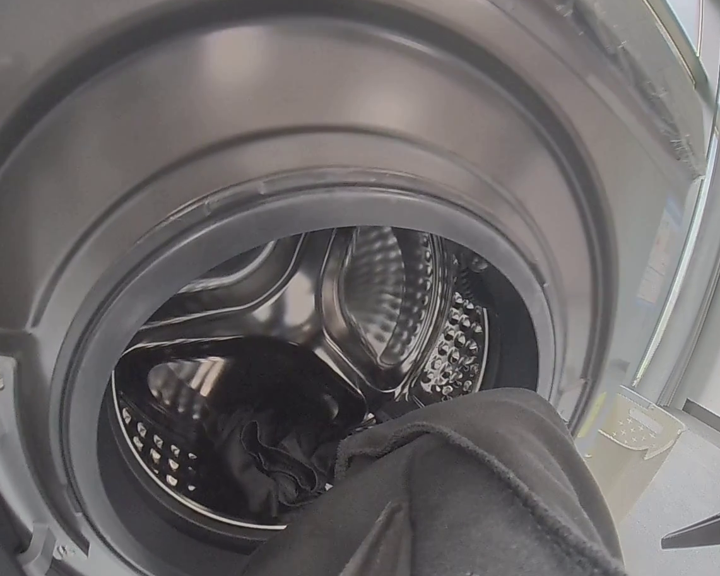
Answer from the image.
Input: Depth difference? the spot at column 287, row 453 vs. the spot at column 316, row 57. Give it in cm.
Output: roughly 20.9 cm
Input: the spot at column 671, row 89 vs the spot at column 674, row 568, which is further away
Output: the spot at column 674, row 568
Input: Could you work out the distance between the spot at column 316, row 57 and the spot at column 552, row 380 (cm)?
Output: roughly 26.2 cm
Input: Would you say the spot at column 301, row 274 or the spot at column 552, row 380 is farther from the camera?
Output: the spot at column 301, row 274
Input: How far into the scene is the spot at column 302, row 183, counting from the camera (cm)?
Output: roughly 12.8 cm
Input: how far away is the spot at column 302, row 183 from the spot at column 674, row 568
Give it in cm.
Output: roughly 113.4 cm
